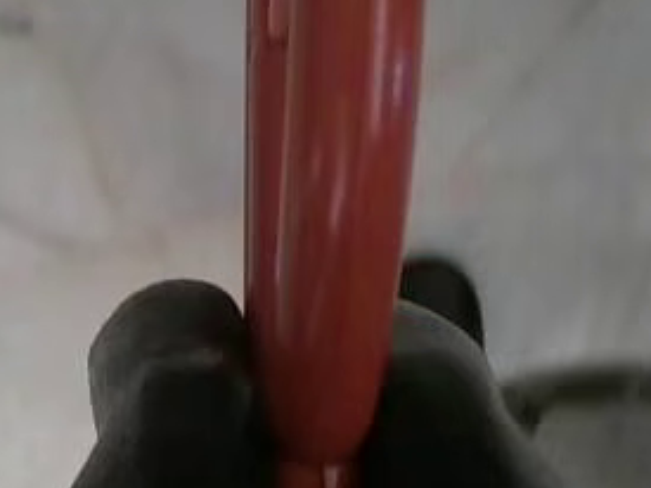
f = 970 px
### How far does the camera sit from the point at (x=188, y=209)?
652 mm

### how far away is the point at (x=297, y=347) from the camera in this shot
66 mm

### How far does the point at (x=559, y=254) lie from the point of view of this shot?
661 mm

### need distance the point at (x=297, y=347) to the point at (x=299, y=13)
22 mm

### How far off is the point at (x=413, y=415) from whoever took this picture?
71 mm

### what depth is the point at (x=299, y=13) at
63 mm

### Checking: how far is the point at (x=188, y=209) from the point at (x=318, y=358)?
594 mm

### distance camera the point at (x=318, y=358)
66 mm

